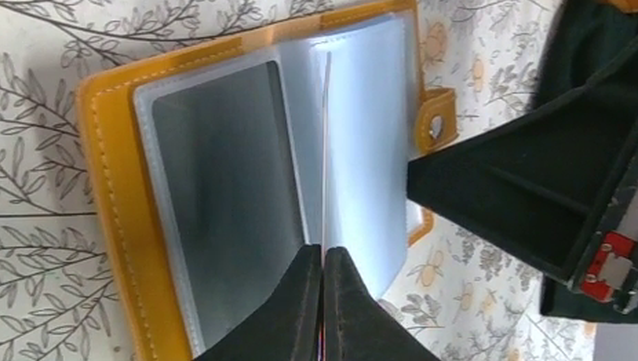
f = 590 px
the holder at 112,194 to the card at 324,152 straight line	0.07 m
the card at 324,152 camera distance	0.19 m
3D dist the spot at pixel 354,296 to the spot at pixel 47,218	0.08 m
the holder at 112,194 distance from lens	0.13 m
